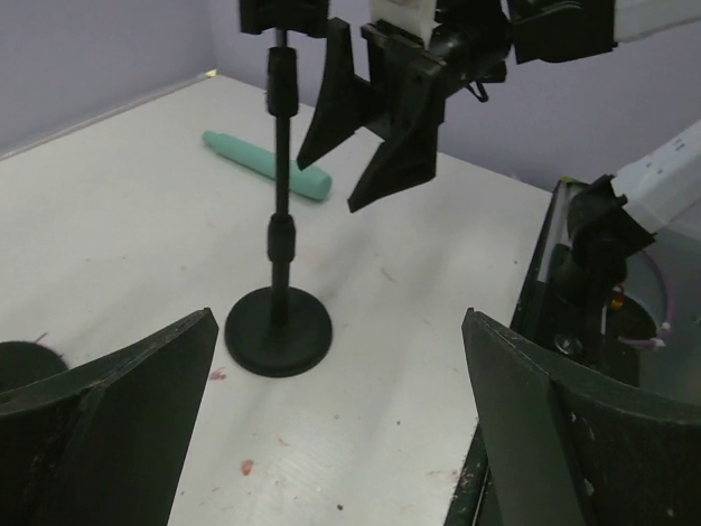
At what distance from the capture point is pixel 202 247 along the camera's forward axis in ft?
1.750

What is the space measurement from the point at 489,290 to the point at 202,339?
0.457 meters

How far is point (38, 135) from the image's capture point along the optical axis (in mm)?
666

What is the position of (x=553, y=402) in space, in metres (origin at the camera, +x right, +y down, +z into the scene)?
(0.038, 0.026, 0.081)

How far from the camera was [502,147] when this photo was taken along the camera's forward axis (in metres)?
0.776

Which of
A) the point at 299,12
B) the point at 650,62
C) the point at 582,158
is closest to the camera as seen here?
the point at 299,12

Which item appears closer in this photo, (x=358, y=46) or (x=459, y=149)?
(x=358, y=46)

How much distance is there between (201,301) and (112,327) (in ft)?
0.287

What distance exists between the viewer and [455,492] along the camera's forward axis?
358 millimetres

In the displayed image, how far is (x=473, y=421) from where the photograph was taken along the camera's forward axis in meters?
0.406

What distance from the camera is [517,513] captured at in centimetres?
10.0

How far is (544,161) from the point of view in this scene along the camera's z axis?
0.757 meters

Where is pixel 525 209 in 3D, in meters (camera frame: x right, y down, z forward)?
(0.275, -0.083, 0.682)

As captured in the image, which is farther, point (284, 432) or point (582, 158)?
point (582, 158)

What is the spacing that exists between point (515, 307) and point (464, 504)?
0.249 meters

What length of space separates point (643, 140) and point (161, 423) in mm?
792

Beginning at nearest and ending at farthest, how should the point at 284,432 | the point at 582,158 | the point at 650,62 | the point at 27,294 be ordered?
the point at 284,432 → the point at 27,294 → the point at 650,62 → the point at 582,158

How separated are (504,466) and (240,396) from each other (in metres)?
0.329

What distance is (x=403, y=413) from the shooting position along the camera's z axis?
0.405 metres

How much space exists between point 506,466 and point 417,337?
1.203 feet

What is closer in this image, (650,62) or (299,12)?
(299,12)

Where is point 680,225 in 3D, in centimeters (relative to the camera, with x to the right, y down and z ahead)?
(53.4, -6.1, 69.5)

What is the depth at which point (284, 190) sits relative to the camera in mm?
338
